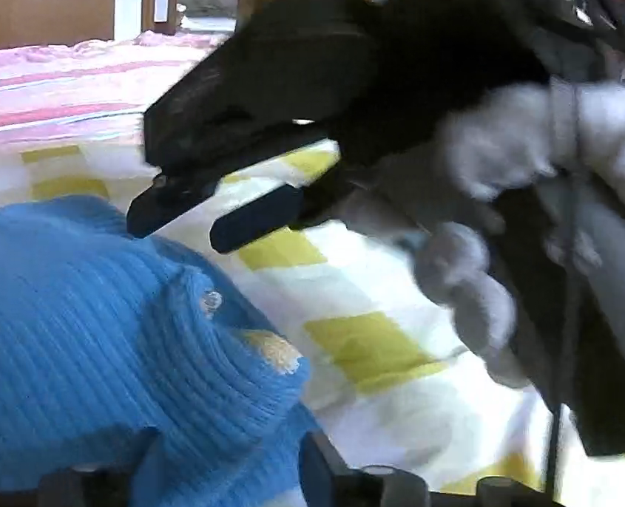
Question: Find the distance between the surface at (603, 495) and the surface at (66, 103).
Answer: 67.7 centimetres

Question: What's the distance between the surface at (117, 420) and the surface at (394, 492)?
Answer: 9.3 centimetres

Question: Which has more distance from the camera: the surface at (326, 9) or the surface at (603, 495)?
Answer: the surface at (603, 495)

Question: How far do you reckon the surface at (326, 9) is from the surface at (298, 207)?
Answer: 11.6 centimetres

Question: Let me know the depth of the surface at (298, 207).
Answer: 24.8 centimetres

